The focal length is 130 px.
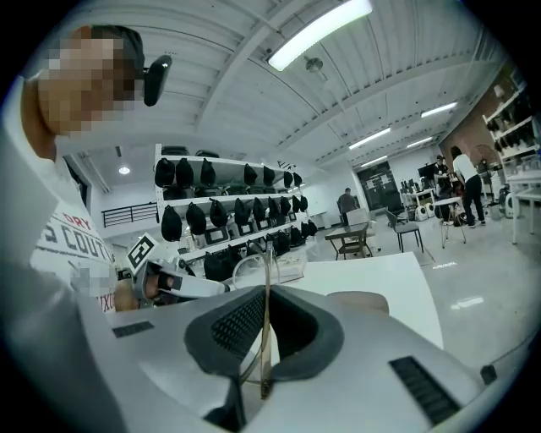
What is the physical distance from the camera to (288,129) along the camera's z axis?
2343 mm

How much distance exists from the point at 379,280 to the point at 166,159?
1.488 metres

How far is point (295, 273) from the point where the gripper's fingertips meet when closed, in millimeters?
513

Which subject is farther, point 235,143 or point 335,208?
point 335,208

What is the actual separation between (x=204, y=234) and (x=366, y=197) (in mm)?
5307

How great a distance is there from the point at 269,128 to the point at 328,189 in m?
3.073

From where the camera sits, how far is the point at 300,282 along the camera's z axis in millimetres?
554

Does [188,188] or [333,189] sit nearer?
[188,188]

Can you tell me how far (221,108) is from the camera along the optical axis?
57.04 inches

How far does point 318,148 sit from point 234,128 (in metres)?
2.439

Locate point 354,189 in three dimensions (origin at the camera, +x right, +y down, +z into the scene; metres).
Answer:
(2.931, -1.091, 3.949)

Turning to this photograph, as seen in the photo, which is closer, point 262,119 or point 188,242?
point 188,242

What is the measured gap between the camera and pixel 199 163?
1045 millimetres

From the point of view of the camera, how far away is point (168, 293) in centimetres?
15.3

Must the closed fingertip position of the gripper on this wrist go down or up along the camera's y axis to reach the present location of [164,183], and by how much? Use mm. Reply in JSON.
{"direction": "up", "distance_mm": 326}

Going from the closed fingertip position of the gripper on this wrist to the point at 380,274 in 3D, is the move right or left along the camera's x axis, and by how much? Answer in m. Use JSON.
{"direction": "right", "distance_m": 0.424}

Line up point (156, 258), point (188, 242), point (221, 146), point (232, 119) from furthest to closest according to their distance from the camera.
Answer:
point (221, 146), point (232, 119), point (188, 242), point (156, 258)

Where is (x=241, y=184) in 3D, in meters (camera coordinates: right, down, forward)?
(-0.365, -0.434, 1.514)

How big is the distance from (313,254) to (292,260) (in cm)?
168.1

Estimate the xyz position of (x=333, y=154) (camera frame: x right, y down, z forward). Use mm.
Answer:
(1963, -2070, 3523)

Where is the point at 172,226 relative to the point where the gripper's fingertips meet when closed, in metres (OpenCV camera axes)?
(-0.649, -0.012, 0.623)

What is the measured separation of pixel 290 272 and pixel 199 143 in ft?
8.180

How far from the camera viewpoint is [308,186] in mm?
4604

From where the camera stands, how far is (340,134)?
2708mm

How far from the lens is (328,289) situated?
0.426m

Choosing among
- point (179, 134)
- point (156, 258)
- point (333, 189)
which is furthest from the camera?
point (333, 189)

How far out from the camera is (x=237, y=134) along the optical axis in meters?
2.108
